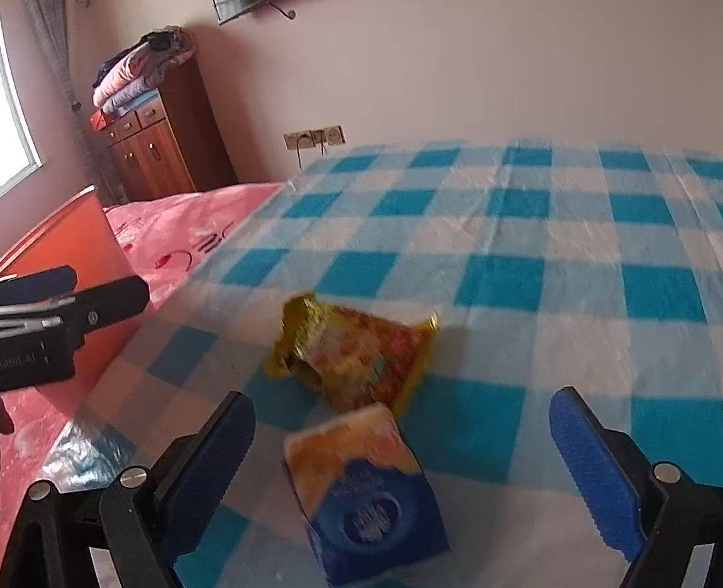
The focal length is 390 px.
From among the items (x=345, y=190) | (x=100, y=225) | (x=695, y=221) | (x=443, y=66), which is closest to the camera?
(x=695, y=221)

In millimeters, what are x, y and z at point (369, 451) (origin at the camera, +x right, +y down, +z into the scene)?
(2, 68, 159)

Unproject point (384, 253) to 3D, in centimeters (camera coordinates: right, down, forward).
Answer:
(1.9, -3.3, 31.8)

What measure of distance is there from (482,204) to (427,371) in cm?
19.0

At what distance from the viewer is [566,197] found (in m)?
0.312

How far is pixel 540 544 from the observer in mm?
124

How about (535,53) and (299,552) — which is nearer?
(299,552)

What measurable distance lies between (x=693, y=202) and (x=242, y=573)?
17.38 inches

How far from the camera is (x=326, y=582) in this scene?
5.43 inches

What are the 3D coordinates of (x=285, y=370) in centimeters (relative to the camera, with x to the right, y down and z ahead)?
(-4.3, 4.2, 20.9)

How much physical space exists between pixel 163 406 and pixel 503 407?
23.3cm

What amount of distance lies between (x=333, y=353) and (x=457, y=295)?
0.326 feet

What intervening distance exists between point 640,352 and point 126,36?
295.9 centimetres

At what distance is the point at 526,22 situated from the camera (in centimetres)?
100.7

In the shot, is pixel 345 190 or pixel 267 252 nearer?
pixel 267 252

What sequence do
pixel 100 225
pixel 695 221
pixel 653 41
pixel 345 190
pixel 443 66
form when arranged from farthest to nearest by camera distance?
pixel 443 66 → pixel 653 41 → pixel 345 190 → pixel 100 225 → pixel 695 221

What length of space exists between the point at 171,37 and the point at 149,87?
290 millimetres

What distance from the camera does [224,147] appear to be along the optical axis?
208.6 centimetres

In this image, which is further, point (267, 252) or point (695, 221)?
point (267, 252)

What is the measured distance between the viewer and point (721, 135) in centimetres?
84.7

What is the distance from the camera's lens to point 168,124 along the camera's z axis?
5.670ft

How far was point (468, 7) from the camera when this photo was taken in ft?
3.491

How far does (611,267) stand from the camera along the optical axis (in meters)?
0.230
